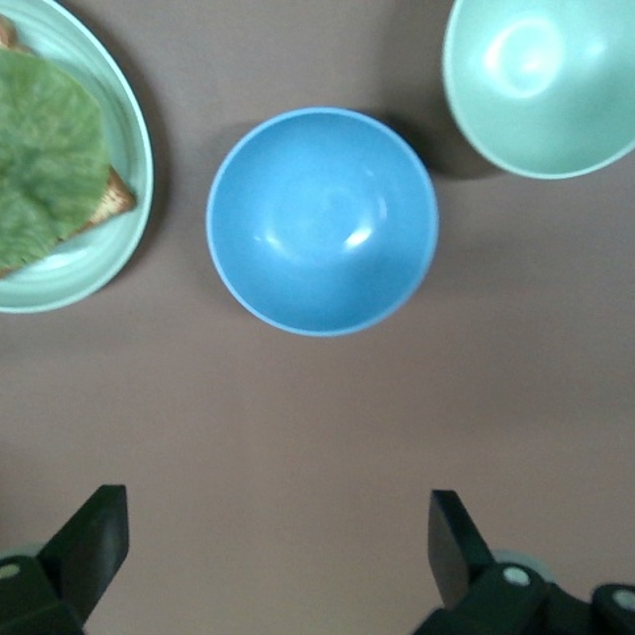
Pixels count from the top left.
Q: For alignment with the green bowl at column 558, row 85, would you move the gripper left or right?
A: Right, I think.
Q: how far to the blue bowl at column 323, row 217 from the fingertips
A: I estimate 22.9 cm.
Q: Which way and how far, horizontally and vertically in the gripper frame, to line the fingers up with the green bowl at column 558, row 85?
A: It's 16.4 cm to the right and 19.6 cm up in the gripper's frame.
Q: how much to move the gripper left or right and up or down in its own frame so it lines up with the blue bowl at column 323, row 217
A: To line the gripper up with the blue bowl at column 323, row 217 in its own frame, it should move 1.8 cm to the right and 11.7 cm up.
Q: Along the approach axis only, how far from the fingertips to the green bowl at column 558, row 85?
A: Approx. 16.9 cm.
